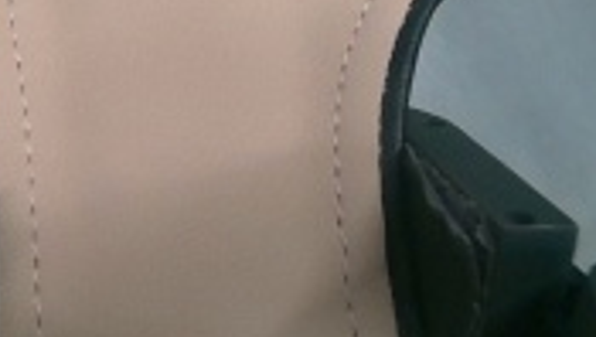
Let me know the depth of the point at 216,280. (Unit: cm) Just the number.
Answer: 8.3
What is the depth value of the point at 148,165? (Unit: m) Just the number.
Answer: 0.082
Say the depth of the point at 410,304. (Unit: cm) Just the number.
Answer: 8.7
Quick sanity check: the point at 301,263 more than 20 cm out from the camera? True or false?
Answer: false
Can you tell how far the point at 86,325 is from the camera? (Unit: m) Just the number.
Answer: 0.080
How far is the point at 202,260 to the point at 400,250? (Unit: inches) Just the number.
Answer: 0.9
